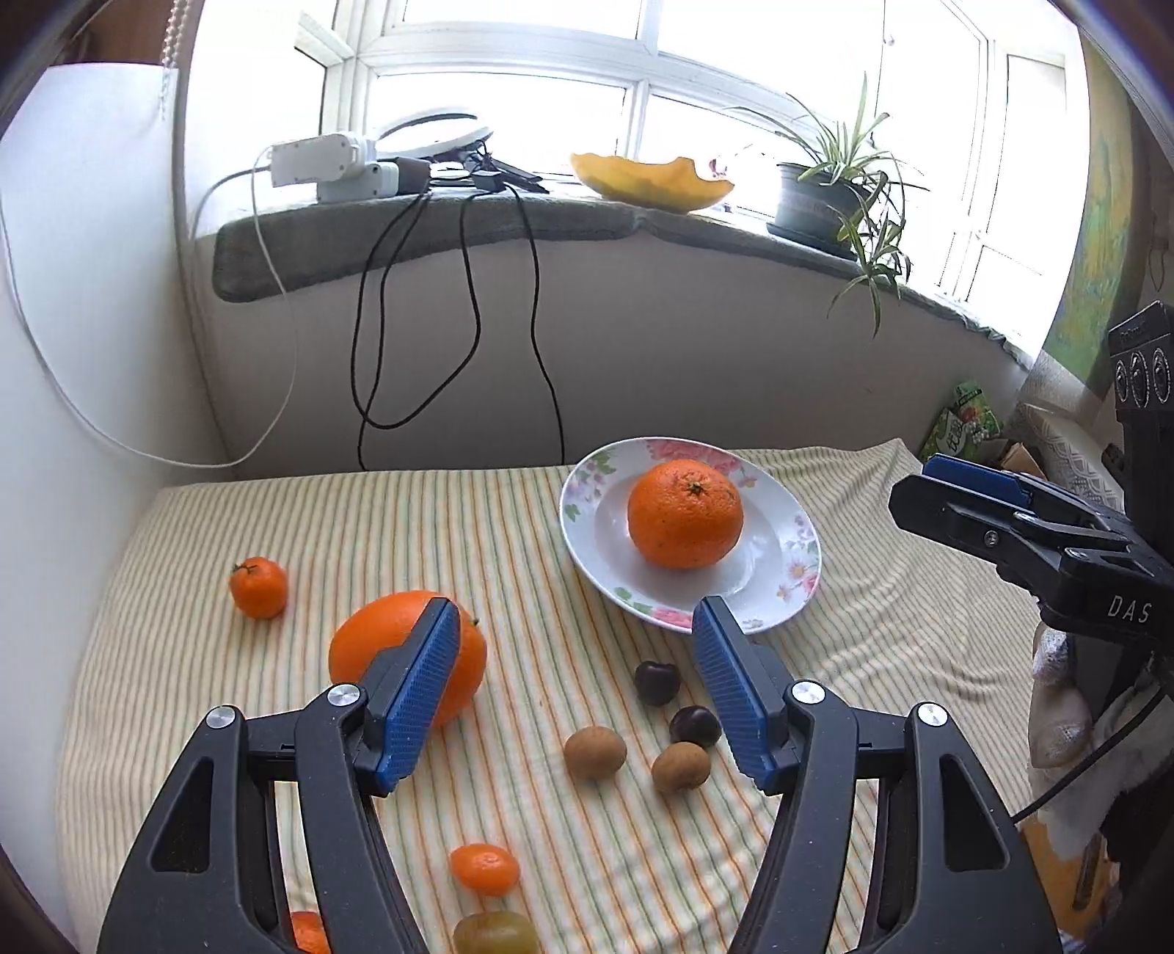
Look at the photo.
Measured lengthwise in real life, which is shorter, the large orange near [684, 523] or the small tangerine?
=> The small tangerine.
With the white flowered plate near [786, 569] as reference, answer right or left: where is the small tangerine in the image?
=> Left.
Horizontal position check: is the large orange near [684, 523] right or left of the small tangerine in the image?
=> Right.
